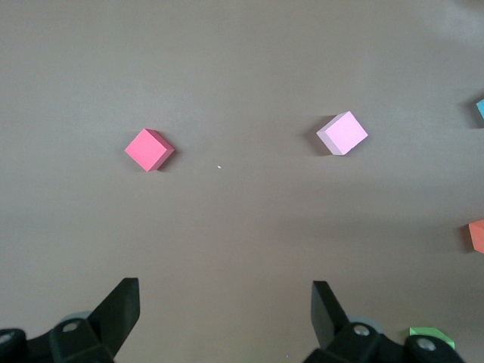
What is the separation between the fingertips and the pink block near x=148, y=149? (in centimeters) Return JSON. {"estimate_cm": 45.0}
